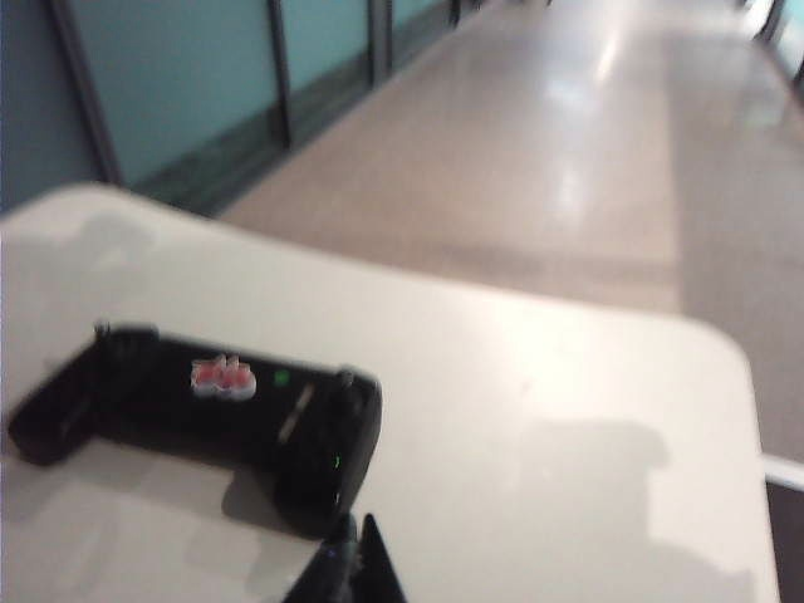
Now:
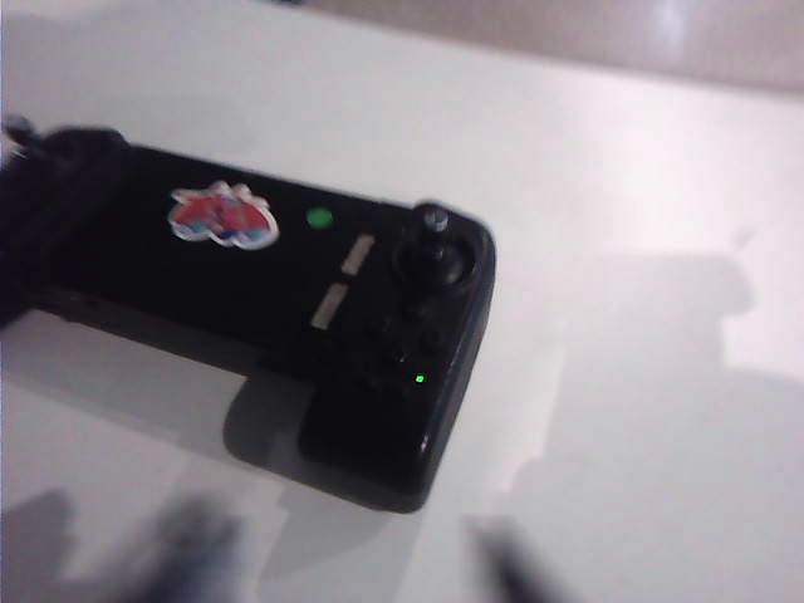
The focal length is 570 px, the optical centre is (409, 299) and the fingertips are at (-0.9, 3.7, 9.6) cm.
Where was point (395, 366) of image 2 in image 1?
[324, 455]
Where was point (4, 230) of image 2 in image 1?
[93, 388]
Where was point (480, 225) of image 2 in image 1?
[372, 381]
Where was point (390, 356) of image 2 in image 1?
[322, 450]
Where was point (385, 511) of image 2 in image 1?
[316, 540]
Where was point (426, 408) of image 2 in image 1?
[340, 475]
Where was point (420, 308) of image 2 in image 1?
[338, 424]
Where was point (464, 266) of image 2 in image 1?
[363, 400]
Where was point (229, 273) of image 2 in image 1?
[228, 408]
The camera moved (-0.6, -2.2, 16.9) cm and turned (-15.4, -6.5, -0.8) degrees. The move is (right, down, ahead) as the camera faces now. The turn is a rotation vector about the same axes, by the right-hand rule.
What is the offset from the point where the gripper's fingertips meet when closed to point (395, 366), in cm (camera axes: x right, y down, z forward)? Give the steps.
In image 1: (324, 455)
Lens distortion: small
With the camera's turn undone = (324, 455) rotated by (15.4, 6.5, 0.8) degrees = (390, 296)
Parallax in y = 296 - 366 = -70 px
Pixels from centre = 296 - 299 = -3 px
Depth = (focal length * move down - pixels from centre * move ahead) / parallax = (570 * (-2.2) - (-3) * 16.9) / (-70) = (-1254 - (-50.7)) / (-70) = -1203.3 / (-70) = 17.2 cm
Right of the camera = (x - centre x) * depth / focal length = (395 - 409) * 17.2 / 570 = -0.4 cm
Down from the camera = (y - centre y) * depth / focal length = (366 - 299) * 17.2 / 570 = 2.0 cm
Offset = (right, down, depth) - fingertips = (-0.4, 2.0, 17.2) - (-0.9, 3.7, 9.6) = (0.5, -1.7, 7.6) cm
Between the fingers? no
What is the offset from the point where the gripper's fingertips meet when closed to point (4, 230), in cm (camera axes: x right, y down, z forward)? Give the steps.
In image 1: (93, 388)
Lens distortion: small
With the camera's turn undone = (93, 388) rotated by (15.4, 6.5, 0.8) degrees = (174, 229)
Parallax in x = 174 - 4 = 170 px
Pixels from centre = 174 - 409 = -235 px
Depth = (focal length * move right - pixels from centre * move ahead) / parallax = (570 * (-0.6) - (-235) * 16.9) / 170 = (-342 - (-3971.5)) / 170 = 3629.5 / 170 = 21.4 cm
Right of the camera = (x - centre x) * depth / focal length = (4 - 409) * 21.4 / 570 = -15.2 cm
Down from the camera = (y - centre y) * depth / focal length = (230 - 299) * 21.4 / 570 = -2.6 cm
Offset = (right, down, depth) - fingertips = (-15.2, -2.6, 21.4) - (-0.9, 3.7, 9.6) = (-14.3, -6.3, 11.8) cm
Between the fingers? no
